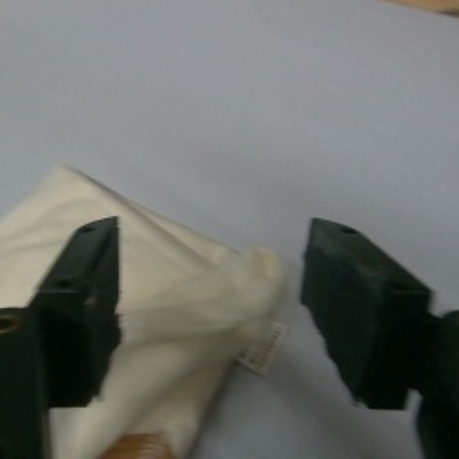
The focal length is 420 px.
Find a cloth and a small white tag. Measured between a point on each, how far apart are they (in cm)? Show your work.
Cloth: pixel (201, 289), depth ≈ 14.1 cm
Small white tag: pixel (255, 358), depth ≈ 14.0 cm
Gap across the image ≈ 3.0 cm
Depth gap = 14.1 - 14.0 = 0.1 cm
Total distance = √(gap across the image² + depth gap²) = √(3.0² + 0.1²) = 3.0 cm
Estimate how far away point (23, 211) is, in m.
0.176
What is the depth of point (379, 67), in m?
0.196
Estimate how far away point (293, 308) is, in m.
0.147
